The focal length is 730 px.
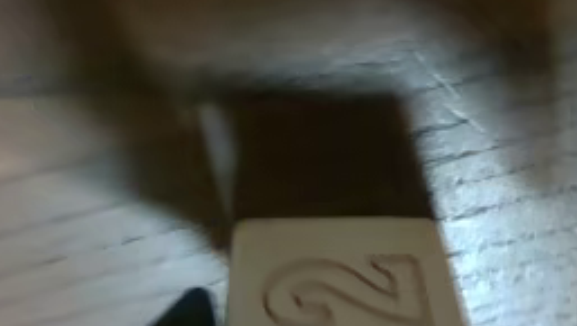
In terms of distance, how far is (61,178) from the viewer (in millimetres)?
105

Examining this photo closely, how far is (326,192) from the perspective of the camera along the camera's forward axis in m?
0.105

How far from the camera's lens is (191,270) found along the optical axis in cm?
11.3

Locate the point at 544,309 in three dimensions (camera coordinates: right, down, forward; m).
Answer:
(0.042, 0.024, 0.117)

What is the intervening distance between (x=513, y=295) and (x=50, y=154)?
0.072 meters

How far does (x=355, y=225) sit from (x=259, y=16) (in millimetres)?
32

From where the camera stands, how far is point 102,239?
11.0 cm

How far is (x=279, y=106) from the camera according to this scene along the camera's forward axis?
98 millimetres

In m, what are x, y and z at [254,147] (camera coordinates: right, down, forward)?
(-0.004, -0.002, 0.101)

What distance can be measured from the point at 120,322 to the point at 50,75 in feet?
0.139

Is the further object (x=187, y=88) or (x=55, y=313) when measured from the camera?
(x=55, y=313)

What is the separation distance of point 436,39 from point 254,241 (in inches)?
1.43

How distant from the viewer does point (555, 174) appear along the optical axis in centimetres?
10.3

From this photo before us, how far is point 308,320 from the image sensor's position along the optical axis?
0.312 feet

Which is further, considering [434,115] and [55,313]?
[55,313]

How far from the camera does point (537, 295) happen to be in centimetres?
11.6

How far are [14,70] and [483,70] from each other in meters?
0.060

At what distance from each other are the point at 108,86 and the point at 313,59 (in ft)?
0.087

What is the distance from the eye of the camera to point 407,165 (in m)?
0.103

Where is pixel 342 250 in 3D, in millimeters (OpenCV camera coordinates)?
(8, 12, 105)
